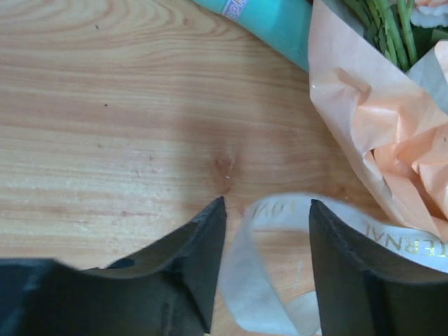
[request] For someone standing behind the camera and facing the same way, is the teal tube @ (274, 17) to their left or right of the stem @ (408, 38)? Return JSON.
[reply] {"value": "left"}
[request] To list the teal tube @ (274, 17) after the stem @ (408, 38) when naming things across the image from one edge to the other, which edge, right or left, do you begin at? Return JSON.
[reply] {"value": "right"}
